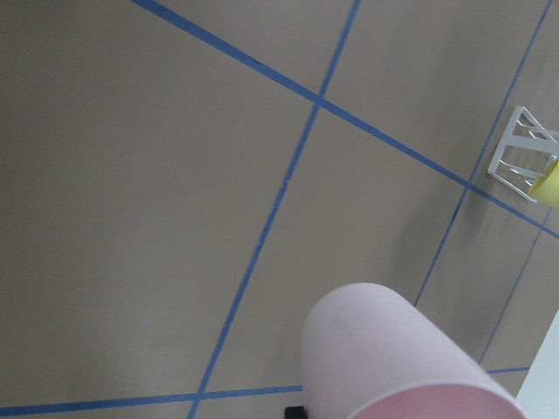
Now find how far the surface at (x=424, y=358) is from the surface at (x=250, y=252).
around 36.8 centimeters
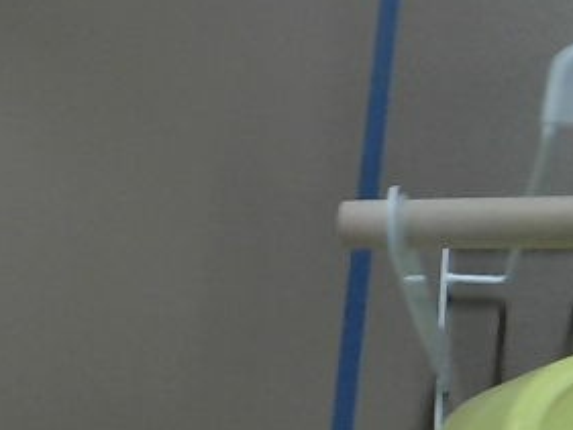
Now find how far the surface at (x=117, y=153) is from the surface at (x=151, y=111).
around 2.9 centimeters
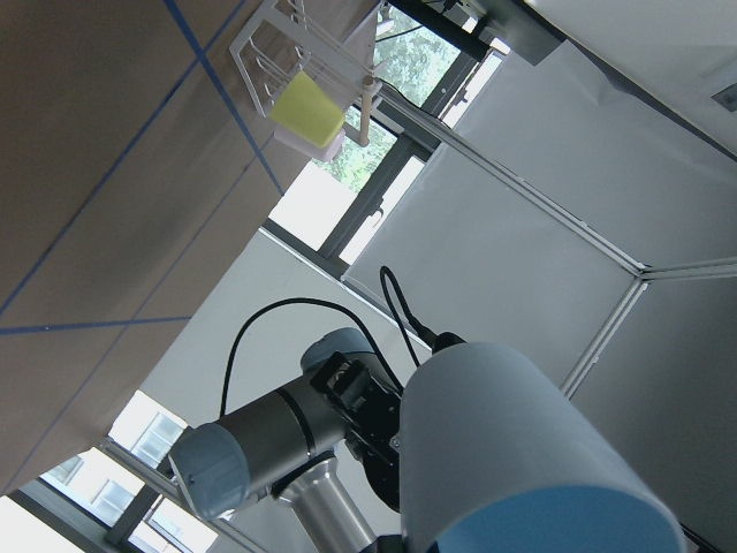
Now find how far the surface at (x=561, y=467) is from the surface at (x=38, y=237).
around 59.9 centimeters
